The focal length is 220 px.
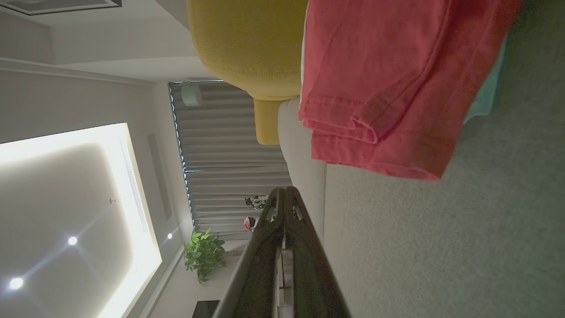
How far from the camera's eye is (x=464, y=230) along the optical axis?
0.129m

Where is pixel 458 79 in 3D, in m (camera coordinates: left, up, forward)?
(-0.081, 0.044, 0.097)

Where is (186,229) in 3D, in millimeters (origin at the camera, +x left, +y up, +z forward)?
(1866, -1036, 4226)

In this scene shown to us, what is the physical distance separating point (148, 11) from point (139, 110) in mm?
2100

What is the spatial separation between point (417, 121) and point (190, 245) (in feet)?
13.470

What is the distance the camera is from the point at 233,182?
408.1cm

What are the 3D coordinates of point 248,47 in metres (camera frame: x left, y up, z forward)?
(0.076, 0.284, 0.477)

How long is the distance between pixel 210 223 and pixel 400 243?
14.575 ft

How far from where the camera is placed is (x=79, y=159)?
2.143 meters

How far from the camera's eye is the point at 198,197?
4.124 metres

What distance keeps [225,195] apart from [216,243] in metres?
0.920

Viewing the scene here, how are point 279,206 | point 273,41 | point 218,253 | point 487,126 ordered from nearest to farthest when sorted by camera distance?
point 279,206, point 487,126, point 273,41, point 218,253

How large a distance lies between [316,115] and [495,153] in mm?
102

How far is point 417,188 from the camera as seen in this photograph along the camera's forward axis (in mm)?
164

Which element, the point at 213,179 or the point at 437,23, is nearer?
the point at 437,23

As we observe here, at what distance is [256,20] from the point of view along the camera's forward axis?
1.498 ft

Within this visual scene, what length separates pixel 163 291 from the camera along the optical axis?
10.448ft

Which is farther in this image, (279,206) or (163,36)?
(163,36)

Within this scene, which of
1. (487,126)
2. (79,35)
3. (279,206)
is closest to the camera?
(279,206)

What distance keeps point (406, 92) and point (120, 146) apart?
3.349m

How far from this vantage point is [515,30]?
0.094 m

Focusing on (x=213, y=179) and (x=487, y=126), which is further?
(x=213, y=179)

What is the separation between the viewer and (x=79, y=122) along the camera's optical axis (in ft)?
7.061
